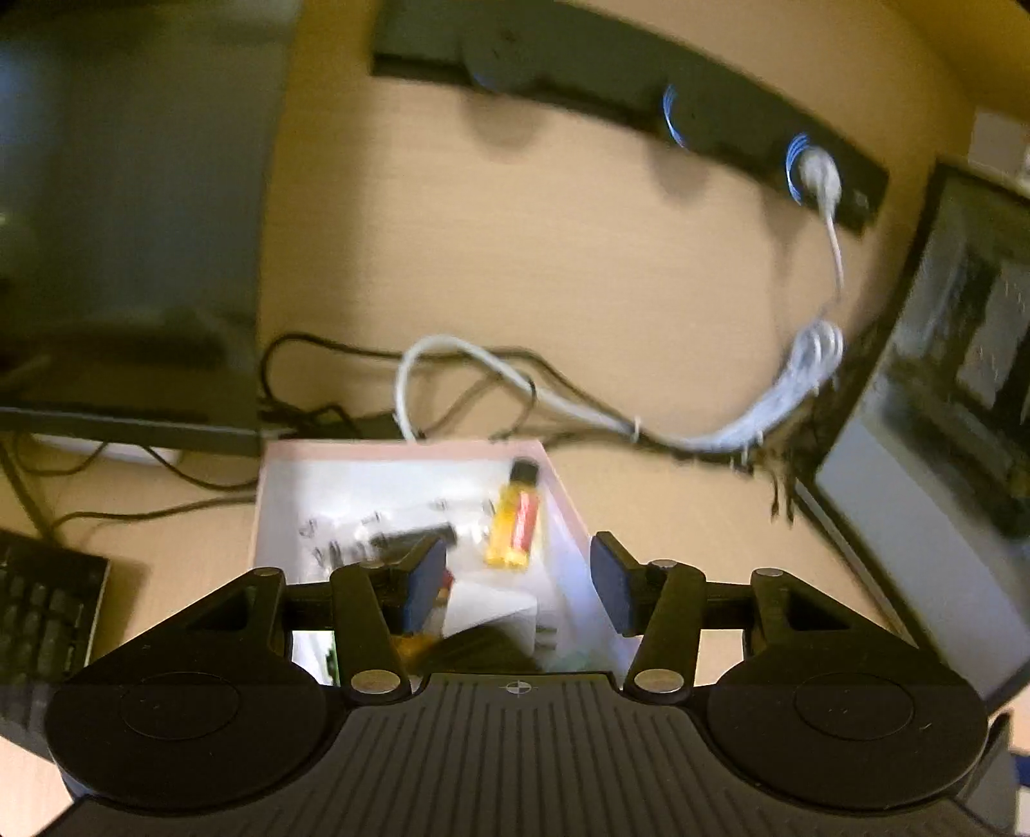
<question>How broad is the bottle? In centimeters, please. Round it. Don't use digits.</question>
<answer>Three centimetres.</answer>
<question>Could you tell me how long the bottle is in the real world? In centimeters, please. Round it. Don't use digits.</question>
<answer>Eight centimetres.</answer>
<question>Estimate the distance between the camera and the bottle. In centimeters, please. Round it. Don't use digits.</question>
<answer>Thirty-three centimetres.</answer>
